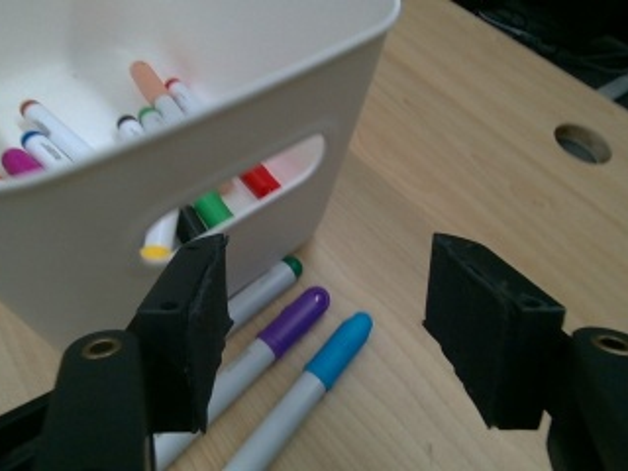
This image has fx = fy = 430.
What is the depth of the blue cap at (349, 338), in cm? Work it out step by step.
True size ≈ 4.2 cm
Endpoints: (318, 376), (369, 316)
Apparent size = √((369 − 318)² + (376 − 316)²) = 79 px
Distance from the camera = focal length × true size / apparent size = 430 × 4.2 / 79 = 22.9 cm
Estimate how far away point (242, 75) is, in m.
0.272
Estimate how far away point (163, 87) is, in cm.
30.4
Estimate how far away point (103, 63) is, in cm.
32.4
